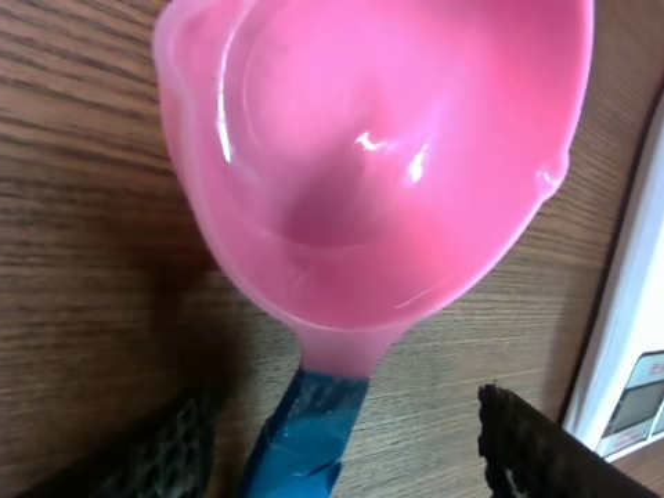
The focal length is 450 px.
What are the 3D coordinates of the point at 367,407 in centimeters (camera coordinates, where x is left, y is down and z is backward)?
(-1.0, 4.5, -12.8)

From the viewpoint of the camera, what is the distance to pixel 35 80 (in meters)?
0.07

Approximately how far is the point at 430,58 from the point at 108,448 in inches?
3.57

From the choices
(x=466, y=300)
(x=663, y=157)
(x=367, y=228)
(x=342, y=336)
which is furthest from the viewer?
(x=663, y=157)

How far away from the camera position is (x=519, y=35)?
0.266ft

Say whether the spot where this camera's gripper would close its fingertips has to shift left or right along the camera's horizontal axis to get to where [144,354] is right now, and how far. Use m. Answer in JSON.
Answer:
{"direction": "left", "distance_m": 0.041}

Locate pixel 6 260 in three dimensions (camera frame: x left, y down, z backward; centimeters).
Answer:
(5.2, 0.2, -7.4)

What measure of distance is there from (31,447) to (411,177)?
90mm

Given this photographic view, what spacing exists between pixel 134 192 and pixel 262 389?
0.174ft

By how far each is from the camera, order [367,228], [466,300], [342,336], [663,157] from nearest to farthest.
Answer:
[342,336] < [367,228] < [466,300] < [663,157]

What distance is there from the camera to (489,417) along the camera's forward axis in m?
0.10

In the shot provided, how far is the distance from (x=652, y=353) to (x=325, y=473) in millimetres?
165

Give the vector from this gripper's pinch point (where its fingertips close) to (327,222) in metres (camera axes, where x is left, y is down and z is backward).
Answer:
(0.005, -0.040, -0.001)

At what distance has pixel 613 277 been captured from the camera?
7.21 inches

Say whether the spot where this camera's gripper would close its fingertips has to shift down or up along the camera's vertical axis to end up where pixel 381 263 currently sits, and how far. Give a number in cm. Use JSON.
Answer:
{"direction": "up", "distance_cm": 3.1}

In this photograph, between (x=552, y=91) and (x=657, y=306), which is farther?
(x=657, y=306)

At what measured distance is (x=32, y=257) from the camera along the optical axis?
0.08m

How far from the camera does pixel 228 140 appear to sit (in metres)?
0.08

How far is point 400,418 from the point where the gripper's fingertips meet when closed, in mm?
49

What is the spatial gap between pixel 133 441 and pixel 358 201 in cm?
6.1

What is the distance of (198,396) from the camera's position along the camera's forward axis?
9.1cm

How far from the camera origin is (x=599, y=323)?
18.7 cm

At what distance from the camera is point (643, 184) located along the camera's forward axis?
0.17 meters

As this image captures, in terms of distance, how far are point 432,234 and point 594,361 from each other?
13.8cm

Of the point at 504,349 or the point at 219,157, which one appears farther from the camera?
the point at 504,349

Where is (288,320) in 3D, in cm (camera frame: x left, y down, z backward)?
(0.7, 1.1, -6.9)

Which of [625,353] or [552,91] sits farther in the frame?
[625,353]
